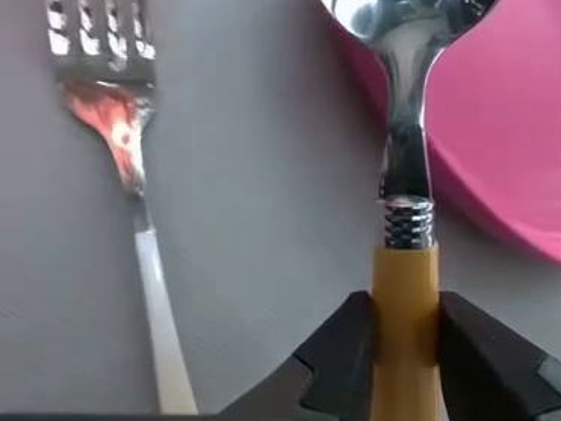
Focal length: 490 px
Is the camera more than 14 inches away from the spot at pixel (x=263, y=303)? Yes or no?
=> no
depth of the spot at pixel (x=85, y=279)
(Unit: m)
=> 0.132
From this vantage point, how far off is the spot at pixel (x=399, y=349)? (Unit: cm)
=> 9.0
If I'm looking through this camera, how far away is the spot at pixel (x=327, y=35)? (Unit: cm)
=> 18.8
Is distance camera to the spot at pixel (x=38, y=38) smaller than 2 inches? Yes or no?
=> no
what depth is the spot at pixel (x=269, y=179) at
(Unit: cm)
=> 16.3
